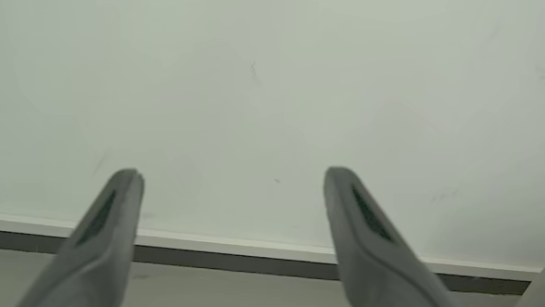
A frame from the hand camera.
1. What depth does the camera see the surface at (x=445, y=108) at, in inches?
28.0 in
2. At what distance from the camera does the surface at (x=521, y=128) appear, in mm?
751 mm
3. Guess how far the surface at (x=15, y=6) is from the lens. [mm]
543 mm
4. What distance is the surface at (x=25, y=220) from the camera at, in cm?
70.0 cm
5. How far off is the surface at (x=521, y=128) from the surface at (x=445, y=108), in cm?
14.0 cm
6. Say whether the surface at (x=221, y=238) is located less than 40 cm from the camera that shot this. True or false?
false
